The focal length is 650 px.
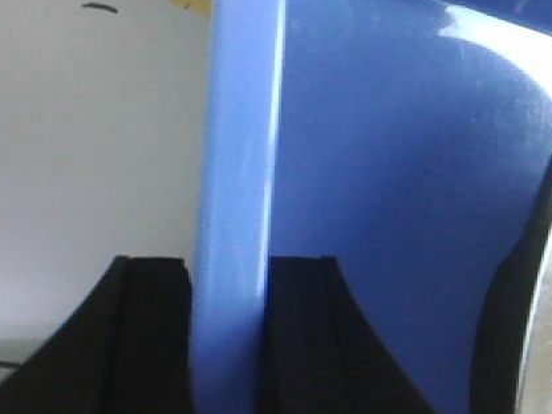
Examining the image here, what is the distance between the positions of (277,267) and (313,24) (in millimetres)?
86

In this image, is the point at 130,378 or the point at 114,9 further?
the point at 114,9

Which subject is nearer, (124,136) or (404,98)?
(404,98)

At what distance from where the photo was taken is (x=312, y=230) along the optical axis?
185mm

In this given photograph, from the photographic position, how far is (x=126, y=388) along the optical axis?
0.082 m

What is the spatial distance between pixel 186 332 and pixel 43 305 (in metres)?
1.134

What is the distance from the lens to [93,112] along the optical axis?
1.178 m

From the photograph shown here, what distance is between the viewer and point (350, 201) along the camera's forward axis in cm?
18.8

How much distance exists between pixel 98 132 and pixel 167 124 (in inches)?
5.63

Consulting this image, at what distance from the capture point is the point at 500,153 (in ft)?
0.677

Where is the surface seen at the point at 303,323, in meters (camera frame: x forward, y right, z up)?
(0.096, 0.004, -0.016)

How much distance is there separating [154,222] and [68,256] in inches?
6.96

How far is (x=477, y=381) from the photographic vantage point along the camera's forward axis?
0.133 meters

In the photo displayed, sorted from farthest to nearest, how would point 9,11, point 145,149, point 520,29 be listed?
point 145,149
point 9,11
point 520,29

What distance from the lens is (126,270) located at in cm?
10.4

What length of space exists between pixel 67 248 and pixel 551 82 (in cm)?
106.9

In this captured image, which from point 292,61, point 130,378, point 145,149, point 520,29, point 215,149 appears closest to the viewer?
point 130,378

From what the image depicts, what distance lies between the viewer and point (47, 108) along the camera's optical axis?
1129 millimetres

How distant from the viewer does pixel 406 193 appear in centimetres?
19.4

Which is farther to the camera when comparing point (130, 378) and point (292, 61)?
point (292, 61)

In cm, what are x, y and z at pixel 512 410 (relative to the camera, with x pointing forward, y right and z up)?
(11.8, 3.9, -3.3)

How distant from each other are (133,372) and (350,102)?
115 mm

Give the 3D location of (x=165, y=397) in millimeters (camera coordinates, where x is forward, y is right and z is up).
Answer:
(82, -14, -23)
